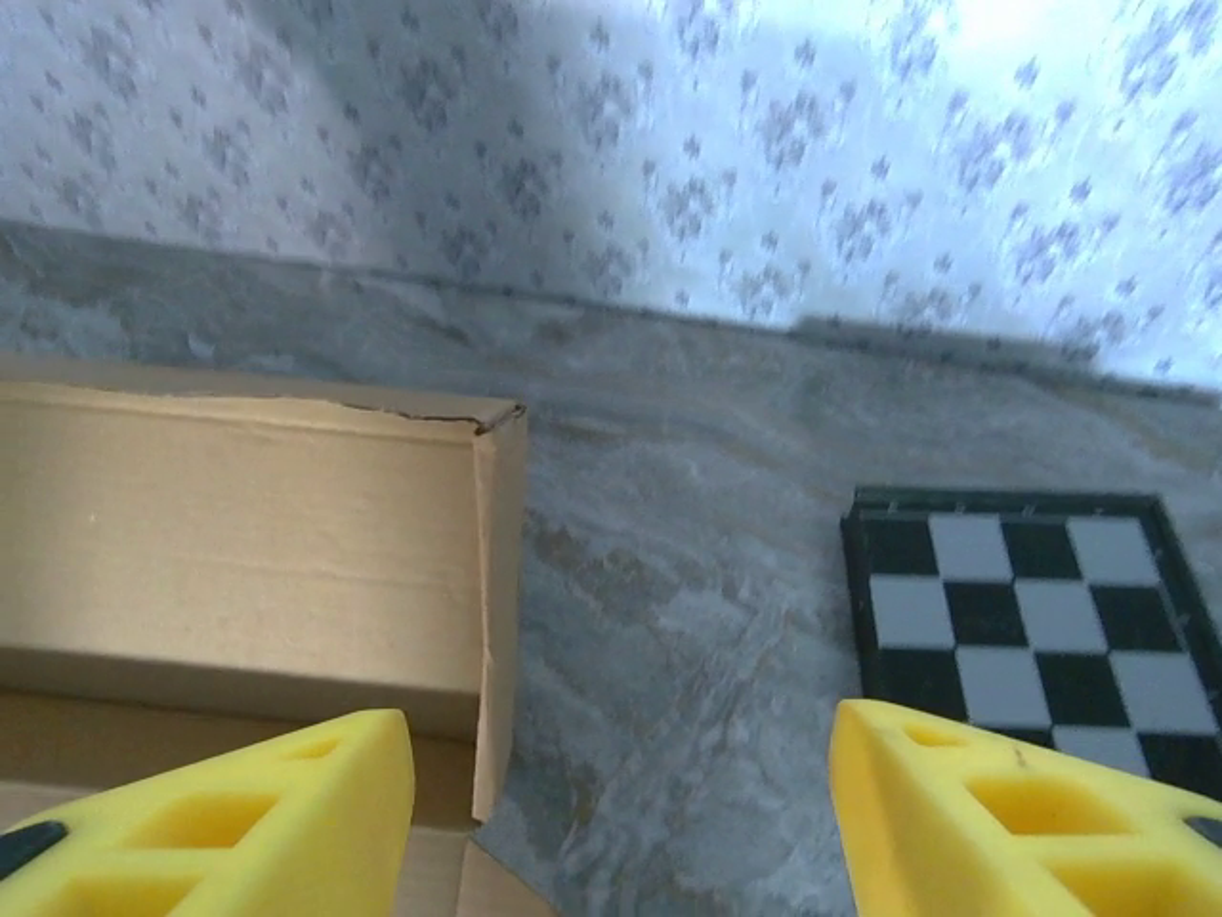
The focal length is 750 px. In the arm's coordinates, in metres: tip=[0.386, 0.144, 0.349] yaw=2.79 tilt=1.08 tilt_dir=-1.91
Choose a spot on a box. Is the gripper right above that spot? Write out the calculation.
Box: at (243, 558)
Where the gripper would land: below the image
Gap right in the image ≈ -0.160 m
Gap up in the image ≈ 0.126 m
Image right, in the arm's axes = (cos(yaw), sin(yaw)) = (cos(2.79), sin(2.79)) = (-0.939, 0.344)
Image up, in the arm's axes = (-sin(yaw), cos(yaw)) = (-0.344, -0.939)
Move = gap right × image right + gap up × image up = -0.160 × (-0.939, 0.344) + 0.126 × (-0.344, -0.939) = (0.107, -0.173) m
New position = tip + move = (0.386, 0.144) + (0.107, -0.173) = (0.493, -0.029) m
Distance to move = √(0.107² + (-0.173)²) = 0.203 m
Lined up (within 0.02 m)? 0.203 ≥ 0.02, so no
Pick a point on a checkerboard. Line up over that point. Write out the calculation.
Checkerboard: at (1041, 619)
Where the gripper would land: below the image
Gap right in the image ≈ 0.221 m
Gap up in the image ≈ 0.136 m
Image right, in the arm's axes = (cos(yaw), sin(yaw)) = (cos(2.79), sin(2.79)) = (-0.939, 0.344)
Image up, in the arm's axes = (-sin(yaw), cos(yaw)) = (-0.344, -0.939)
Move = gap right × image right + gap up × image up = 0.221 × (-0.939, 0.344) + 0.136 × (-0.344, -0.939) = (-0.254, -0.052) m
New position = tip + move = (0.386, 0.144) + (-0.254, -0.052) = (0.132, 0.092) m
Distance to move = √((-0.254)² + (-0.052)²) = 0.259 m
Already lined up (within 0.02 m)? 0.259 ≥ 0.02, so no
